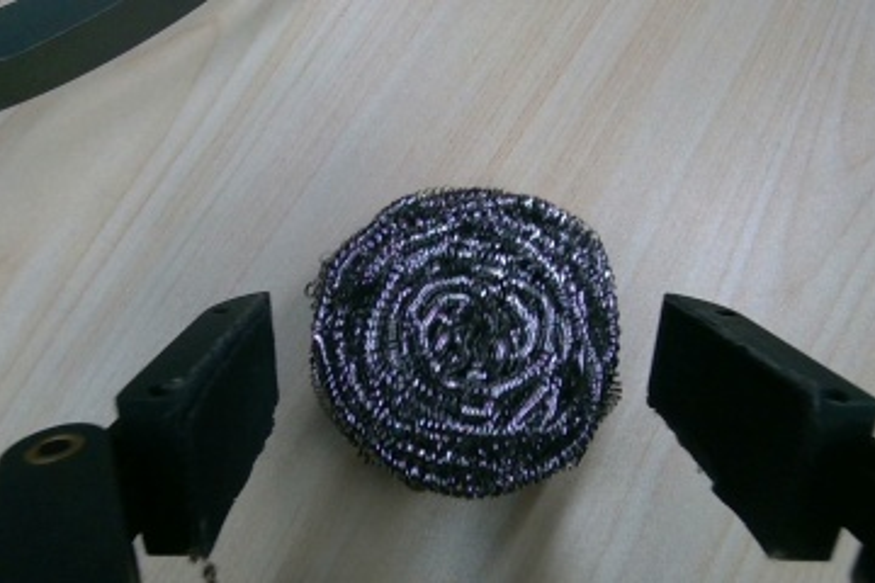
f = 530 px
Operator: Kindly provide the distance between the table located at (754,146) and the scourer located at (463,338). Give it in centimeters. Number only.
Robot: 11.1
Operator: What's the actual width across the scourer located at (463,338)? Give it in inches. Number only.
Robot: 2.1
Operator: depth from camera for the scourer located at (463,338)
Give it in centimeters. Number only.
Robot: 8.8
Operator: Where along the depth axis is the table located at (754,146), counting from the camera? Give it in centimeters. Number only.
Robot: 14.2
